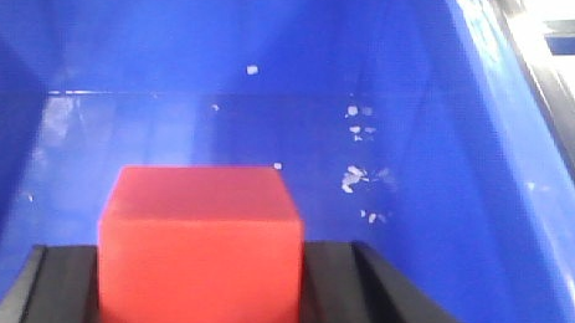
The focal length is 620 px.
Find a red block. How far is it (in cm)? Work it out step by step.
Pixel: (201, 242)
Edge pixels: (99, 283), (299, 285)
Size in pixels = sqrt((299 - 99)^2 + (285 - 283)^2) = 200 px
Actual size ≈ 3.5 cm
Distance from the camera = focal length * actual size / size in pixels = 620 * 3.5 / 200 = 10.8 cm
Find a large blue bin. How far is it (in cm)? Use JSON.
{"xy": [11, 44], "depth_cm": 47.4}
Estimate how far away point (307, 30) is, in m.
0.448
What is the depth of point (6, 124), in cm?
48.1
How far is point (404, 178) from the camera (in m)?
0.366
